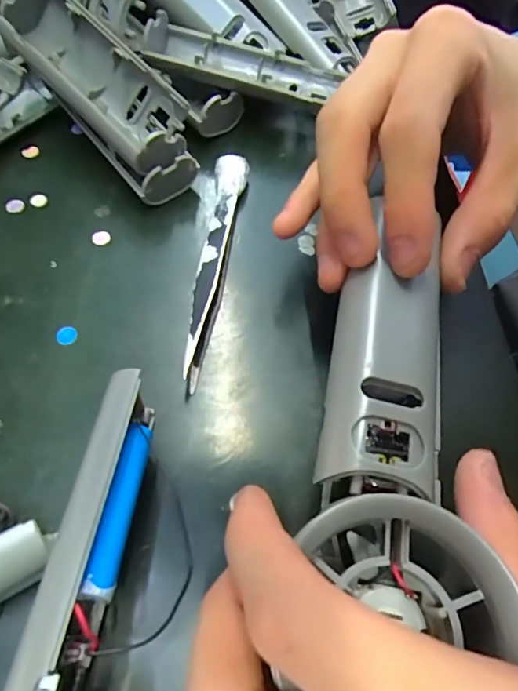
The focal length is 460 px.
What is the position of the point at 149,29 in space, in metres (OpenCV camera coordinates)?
(-0.055, -0.159, 0.225)

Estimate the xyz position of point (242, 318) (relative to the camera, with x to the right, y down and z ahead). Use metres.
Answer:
(-0.007, -0.012, 0.199)

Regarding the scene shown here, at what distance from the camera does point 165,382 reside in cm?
18.2

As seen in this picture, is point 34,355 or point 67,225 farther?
point 67,225

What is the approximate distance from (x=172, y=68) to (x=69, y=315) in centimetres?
14.0

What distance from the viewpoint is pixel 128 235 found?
215mm

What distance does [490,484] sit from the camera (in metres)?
0.127

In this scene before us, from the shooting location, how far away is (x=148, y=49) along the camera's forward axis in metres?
0.229

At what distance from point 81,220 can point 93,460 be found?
0.431 feet

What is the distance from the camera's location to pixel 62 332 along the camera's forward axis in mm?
190

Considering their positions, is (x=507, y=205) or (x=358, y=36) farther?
(x=358, y=36)

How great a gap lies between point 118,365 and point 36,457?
0.045m

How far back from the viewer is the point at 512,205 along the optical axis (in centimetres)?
16.4

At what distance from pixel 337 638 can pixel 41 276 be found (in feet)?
0.606

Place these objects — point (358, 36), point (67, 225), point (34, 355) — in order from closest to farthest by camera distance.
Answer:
point (34, 355)
point (67, 225)
point (358, 36)

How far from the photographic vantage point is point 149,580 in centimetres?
15.4

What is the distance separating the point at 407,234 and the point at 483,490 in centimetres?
7.7

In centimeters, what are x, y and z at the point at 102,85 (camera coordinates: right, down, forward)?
(-7.8, -13.0, 22.4)

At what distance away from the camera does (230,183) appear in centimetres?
22.3

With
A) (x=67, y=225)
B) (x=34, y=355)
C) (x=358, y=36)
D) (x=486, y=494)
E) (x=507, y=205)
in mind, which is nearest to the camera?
(x=486, y=494)

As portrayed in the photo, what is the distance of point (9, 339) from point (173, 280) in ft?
0.238

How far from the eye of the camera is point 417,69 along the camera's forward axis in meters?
0.147

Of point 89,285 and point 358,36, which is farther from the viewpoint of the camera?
point 358,36
